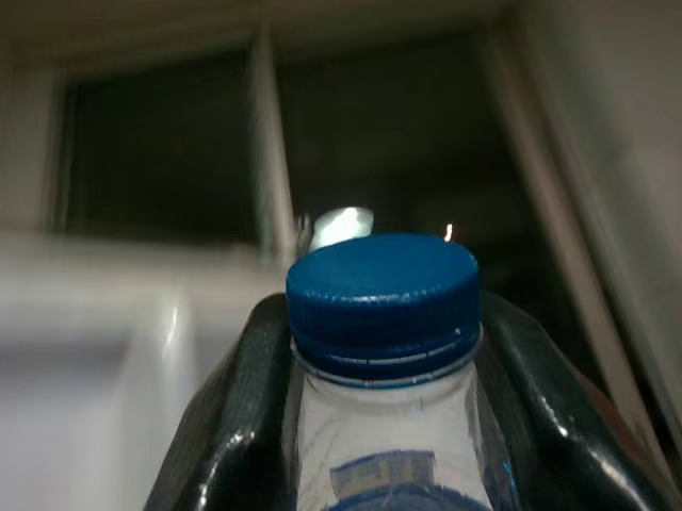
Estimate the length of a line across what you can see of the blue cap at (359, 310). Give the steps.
Actual size ~ 2.9 cm
Opposite edges: (289, 310), (480, 310)
Size in pixels = 480 - 289 = 191 px
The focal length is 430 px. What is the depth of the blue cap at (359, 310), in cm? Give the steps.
Depth = focal length * actual size / size in pixels = 430 * 2.9 / 191 = 6.5 cm
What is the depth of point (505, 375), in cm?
6.4
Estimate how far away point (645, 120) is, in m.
0.809
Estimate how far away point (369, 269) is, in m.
0.067
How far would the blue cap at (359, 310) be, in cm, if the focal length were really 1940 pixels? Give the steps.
Depth = focal length * actual size / size in pixels = 1940 * 2.9 / 191 = 29.5 cm
